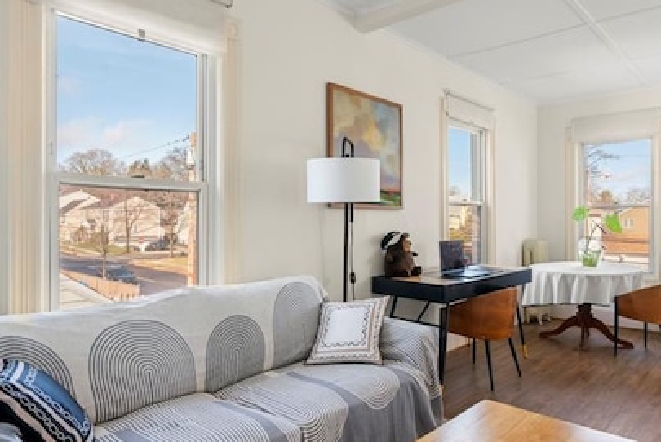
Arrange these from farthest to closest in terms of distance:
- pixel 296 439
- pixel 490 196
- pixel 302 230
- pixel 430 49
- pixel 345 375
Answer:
pixel 490 196, pixel 430 49, pixel 302 230, pixel 345 375, pixel 296 439

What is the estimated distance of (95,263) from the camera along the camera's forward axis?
238 centimetres

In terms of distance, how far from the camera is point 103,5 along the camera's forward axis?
228 centimetres

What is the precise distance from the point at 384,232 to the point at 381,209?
0.19 metres

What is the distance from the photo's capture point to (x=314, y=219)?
10.5 feet

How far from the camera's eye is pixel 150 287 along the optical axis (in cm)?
258

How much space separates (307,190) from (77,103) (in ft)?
4.13

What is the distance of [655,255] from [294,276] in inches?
165

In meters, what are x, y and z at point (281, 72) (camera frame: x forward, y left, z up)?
(3.02, 0.29, 0.92)

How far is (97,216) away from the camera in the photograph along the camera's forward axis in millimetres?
2382

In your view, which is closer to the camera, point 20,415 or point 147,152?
point 20,415

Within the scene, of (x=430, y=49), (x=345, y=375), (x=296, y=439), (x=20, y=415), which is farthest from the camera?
(x=430, y=49)

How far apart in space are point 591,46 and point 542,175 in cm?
216

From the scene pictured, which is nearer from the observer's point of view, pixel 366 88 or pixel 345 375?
pixel 345 375

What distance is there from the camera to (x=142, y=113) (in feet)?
8.34

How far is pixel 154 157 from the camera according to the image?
8.43 feet

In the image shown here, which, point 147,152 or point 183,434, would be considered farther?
point 147,152

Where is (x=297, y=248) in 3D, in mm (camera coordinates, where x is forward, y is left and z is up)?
(3113, 198, -175)

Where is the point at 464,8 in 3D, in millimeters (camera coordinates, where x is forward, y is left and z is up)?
(3299, -941, 1483)

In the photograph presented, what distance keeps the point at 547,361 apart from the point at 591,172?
2.62m

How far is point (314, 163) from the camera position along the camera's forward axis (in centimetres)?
283

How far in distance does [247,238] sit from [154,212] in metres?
0.53

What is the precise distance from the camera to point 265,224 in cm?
294
